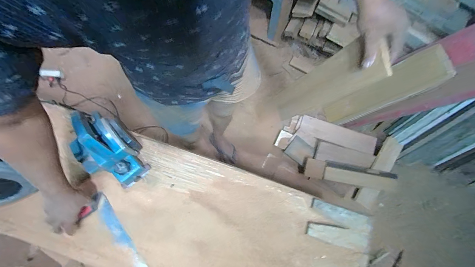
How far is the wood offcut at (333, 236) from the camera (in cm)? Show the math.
Opposite edges: (306, 228), (368, 243)
Real size ≈ 20.2 cm
Size in the image = √((368 - 306)² + (243 - 228)²) = 64 px
Focal length ≈ 210 px
Distance from the camera = focal length · real size / size in the image = 210 · 20.2 / 64 = 66.3 cm
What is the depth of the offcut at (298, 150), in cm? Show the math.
Opposite edges: (290, 140), (311, 157)
Real size ≈ 16.4 cm
Size in the image = √((311 - 290)² + (157 - 140)²) = 27 px
Distance from the camera = focal length · real size / size in the image = 210 · 16.4 / 27 = 127.6 cm
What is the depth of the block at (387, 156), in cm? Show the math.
Opposite edges: (394, 138), (377, 170)
Real size ≈ 23.9 cm
Size in the image = √((394 - 377)² + (170 - 138)²) = 36 px
Distance from the camera = focal length · real size / size in the image = 210 · 23.9 / 36 = 139.4 cm
